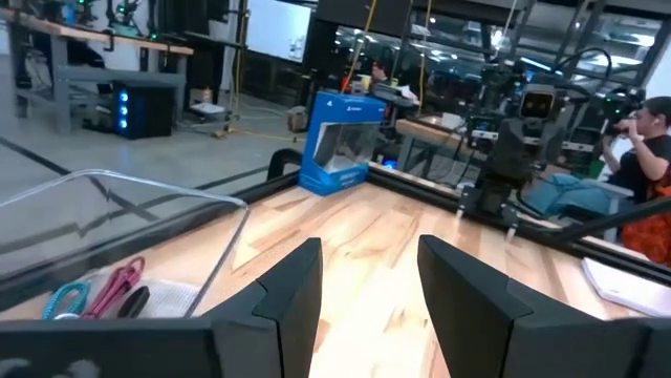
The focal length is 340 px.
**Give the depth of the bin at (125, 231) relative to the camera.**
37.1 centimeters.

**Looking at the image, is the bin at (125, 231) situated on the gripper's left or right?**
Left.

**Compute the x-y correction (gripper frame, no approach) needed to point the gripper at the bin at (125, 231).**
24.6 centimeters left and 11.2 centimeters down.

